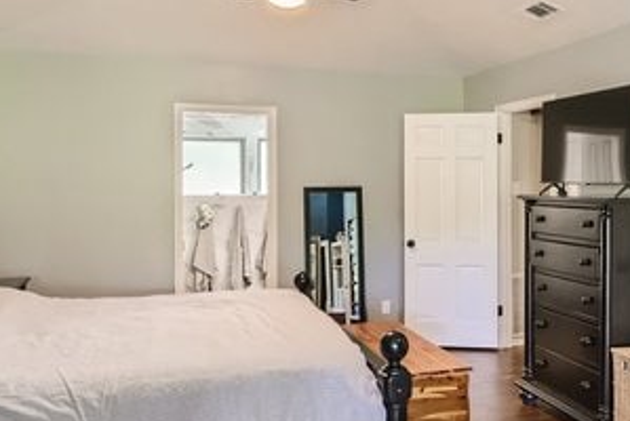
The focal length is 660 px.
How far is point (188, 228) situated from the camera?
19.0 ft

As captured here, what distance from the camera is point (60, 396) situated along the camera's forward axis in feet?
8.48

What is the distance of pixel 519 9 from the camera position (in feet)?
14.2

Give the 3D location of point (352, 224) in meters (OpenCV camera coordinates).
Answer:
(0.37, 0.11, 6.05)

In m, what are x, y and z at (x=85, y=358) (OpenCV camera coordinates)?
(-0.87, 0.56, 2.85)

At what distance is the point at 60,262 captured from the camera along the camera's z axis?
5.58 metres

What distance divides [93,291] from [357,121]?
2571mm

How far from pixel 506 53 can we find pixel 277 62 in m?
2.00

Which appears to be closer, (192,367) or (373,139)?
(192,367)

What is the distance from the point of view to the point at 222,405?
2.67m

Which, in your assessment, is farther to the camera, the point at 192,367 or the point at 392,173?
the point at 392,173

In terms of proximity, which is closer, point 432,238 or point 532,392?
point 532,392

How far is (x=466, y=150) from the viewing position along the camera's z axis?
5673mm

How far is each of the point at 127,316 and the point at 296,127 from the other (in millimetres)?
2763

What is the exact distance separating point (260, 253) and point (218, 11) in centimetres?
205

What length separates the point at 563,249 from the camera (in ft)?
12.9

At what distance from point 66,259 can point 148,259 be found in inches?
23.3

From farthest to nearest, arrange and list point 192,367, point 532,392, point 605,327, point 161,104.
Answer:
point 161,104 → point 532,392 → point 605,327 → point 192,367

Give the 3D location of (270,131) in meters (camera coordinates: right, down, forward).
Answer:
(-0.36, -0.70, 5.86)

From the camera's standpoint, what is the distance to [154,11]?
5136 millimetres

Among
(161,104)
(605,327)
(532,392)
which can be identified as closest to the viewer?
(605,327)

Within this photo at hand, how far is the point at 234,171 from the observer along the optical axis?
19.8 ft

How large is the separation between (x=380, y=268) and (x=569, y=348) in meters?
2.43
